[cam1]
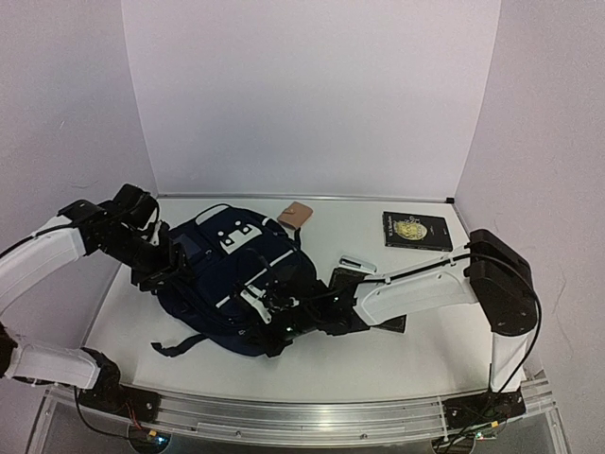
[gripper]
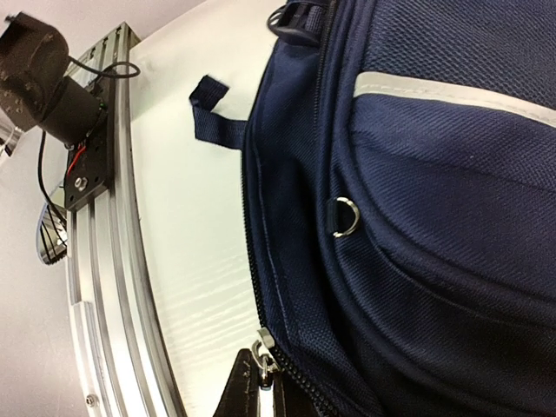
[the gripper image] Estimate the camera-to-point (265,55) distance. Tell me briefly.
Along the camera's viewing axis, point (265,55) is 10.2 inches out.
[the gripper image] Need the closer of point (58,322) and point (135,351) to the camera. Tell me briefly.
For point (58,322) versus point (135,351), closer to the camera is point (135,351).
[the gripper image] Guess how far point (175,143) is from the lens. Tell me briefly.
Point (175,143) is at a depth of 10.0 inches.
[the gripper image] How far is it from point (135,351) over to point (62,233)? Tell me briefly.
Between point (135,351) and point (62,233), the distance is 6.2 inches.
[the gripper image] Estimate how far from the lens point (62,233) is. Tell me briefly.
The estimated depth of point (62,233) from the camera is 10.2 inches.
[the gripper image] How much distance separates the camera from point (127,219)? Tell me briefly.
The camera is separated from point (127,219) by 9.2 inches.
